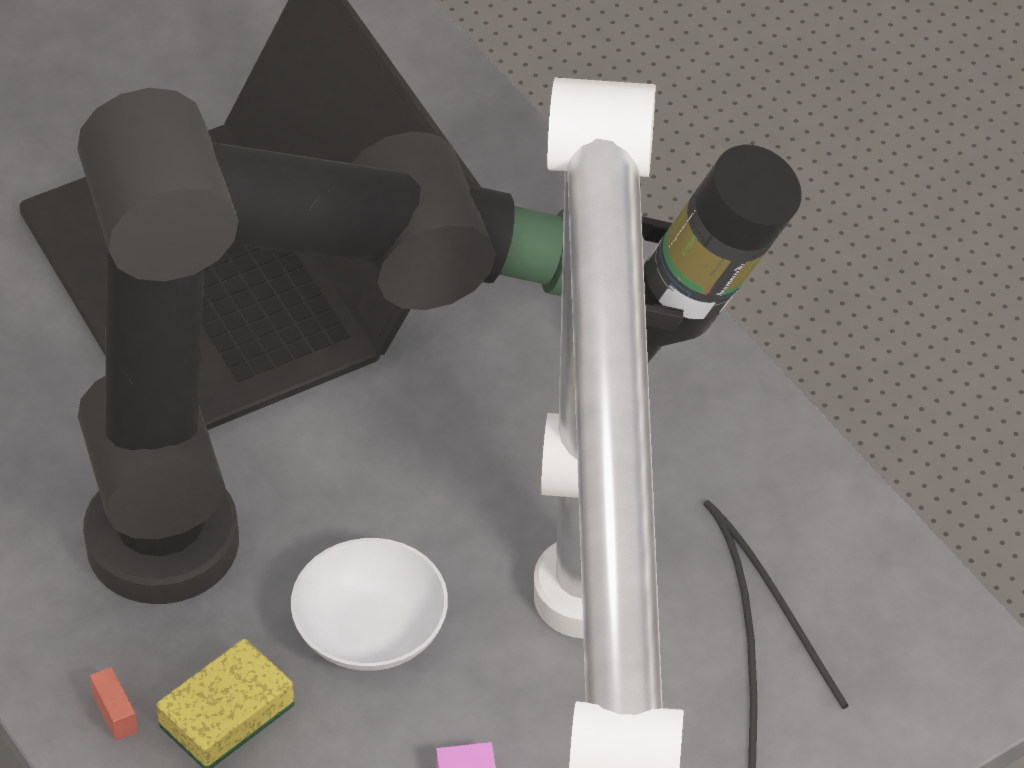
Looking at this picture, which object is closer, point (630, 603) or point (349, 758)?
point (630, 603)

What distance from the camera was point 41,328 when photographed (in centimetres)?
306.3

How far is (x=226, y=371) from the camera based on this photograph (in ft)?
9.896

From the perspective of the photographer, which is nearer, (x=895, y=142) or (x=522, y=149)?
(x=522, y=149)

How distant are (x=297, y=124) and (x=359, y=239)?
17.79 inches

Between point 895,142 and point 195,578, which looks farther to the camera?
point 895,142

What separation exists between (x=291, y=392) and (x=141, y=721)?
360 mm

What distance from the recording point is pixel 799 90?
4.116 m

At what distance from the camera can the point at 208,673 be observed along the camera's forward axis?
9.139ft

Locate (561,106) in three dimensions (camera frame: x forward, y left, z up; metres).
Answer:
(2.423, -0.035, 0.198)

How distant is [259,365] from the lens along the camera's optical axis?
9.906ft

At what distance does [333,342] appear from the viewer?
303.8 cm

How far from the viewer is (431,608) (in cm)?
284.7

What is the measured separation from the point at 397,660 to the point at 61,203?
2.034 feet

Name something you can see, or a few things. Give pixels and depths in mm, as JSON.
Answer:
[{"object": "block", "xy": [113, 703], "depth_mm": 2773}, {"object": "bottle", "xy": [719, 239], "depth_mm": 2735}]

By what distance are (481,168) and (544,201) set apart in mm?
72

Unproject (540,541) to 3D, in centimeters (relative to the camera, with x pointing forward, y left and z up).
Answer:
(291.4, -2.4, -13.5)

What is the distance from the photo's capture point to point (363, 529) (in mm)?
2921
